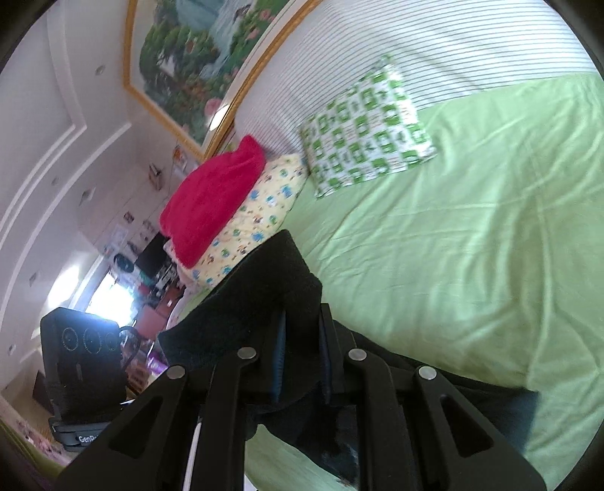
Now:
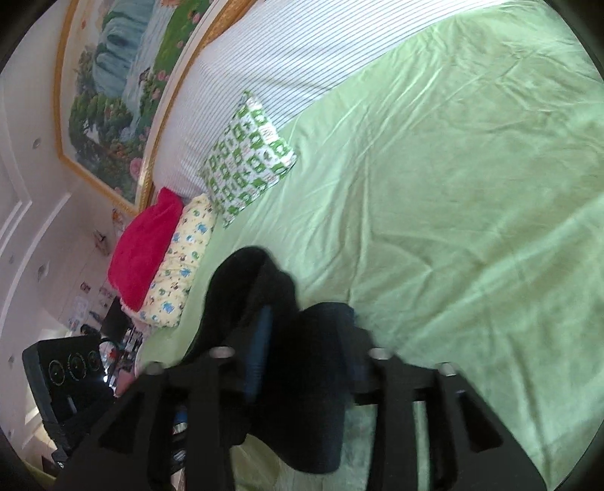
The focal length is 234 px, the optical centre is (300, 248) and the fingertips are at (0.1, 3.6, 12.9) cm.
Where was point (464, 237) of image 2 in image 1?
out of view
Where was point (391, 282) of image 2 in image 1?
[569, 372]
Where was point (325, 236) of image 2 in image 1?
[491, 276]
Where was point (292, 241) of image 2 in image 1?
[441, 263]
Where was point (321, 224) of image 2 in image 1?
[482, 256]
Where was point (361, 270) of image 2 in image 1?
[542, 346]
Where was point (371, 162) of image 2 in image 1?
[546, 209]
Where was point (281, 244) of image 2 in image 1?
[422, 259]
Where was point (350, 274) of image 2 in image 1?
[527, 344]
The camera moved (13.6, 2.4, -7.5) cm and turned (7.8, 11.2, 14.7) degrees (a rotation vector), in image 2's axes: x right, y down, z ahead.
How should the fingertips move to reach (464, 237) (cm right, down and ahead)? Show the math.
Match in image 1: out of view, so can't triangulate
Estimated depth ≈ 12.3 cm
Right of the camera ≈ 10.6 cm
Down from the camera ≈ -0.7 cm
Offset = (right, down, depth) − fingertips = (10.6, -0.7, 12.3) − (0.1, 3.6, 12.9) = (10.5, -4.3, -0.6) cm
Between the fingers? no
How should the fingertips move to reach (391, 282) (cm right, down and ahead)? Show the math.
Match in image 1: (569, 372)
Lens distortion: too large to triangulate
Estimated depth ≈ 16.0 cm
Right of the camera ≈ 6.7 cm
Down from the camera ≈ 2.4 cm
Offset = (right, down, depth) − fingertips = (6.7, 2.4, 16.0) − (0.1, 3.6, 12.9) = (6.6, -1.2, 3.1) cm
Between the fingers? no
